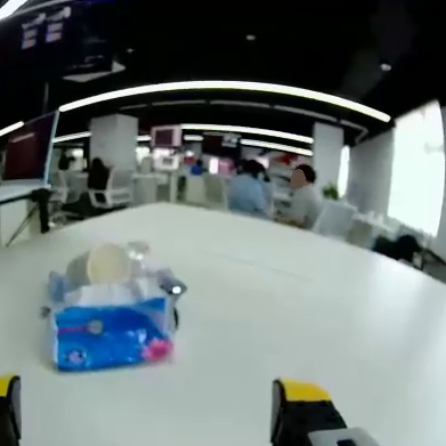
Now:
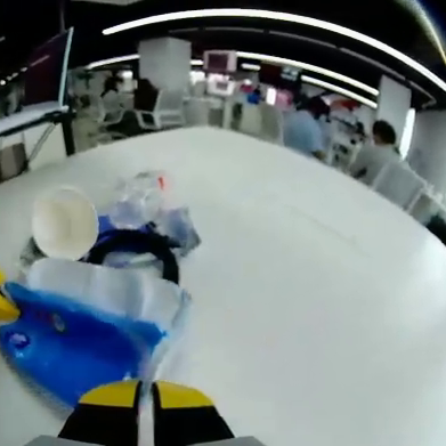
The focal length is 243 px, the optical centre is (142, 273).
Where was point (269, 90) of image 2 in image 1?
[211, 160]
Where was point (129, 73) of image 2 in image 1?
[80, 152]
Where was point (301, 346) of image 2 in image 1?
[276, 343]
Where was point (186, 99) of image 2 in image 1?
[135, 177]
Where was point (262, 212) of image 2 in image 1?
[223, 266]
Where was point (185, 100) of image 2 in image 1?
[134, 178]
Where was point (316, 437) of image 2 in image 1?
hidden
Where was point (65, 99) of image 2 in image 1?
[48, 178]
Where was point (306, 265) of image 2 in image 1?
[265, 295]
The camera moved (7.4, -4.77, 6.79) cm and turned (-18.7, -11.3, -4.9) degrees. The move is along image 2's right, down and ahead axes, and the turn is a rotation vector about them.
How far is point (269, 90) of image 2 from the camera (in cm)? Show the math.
Match in image 1: (211, 160)
Lens distortion: too large to triangulate
Estimated depth ≈ 215.7 cm
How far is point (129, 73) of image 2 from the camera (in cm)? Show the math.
Match in image 1: (80, 152)
Lens distortion: too large to triangulate
Estimated depth ≈ 398.7 cm
